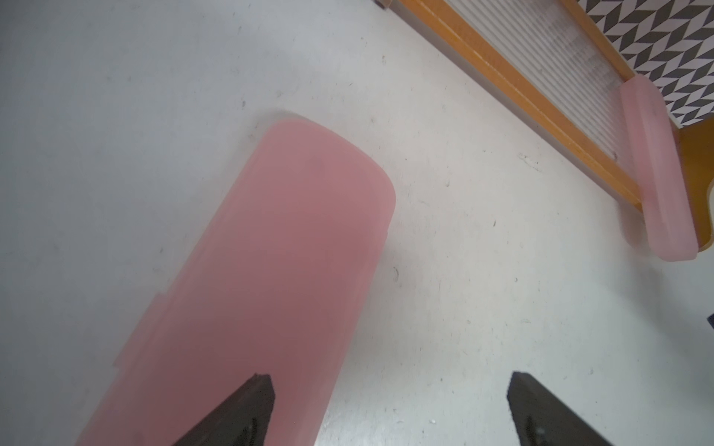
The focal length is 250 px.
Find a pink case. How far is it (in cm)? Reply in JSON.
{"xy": [259, 309], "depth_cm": 11.7}
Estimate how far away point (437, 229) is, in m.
0.175
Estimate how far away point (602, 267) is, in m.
0.264
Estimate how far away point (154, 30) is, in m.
0.120
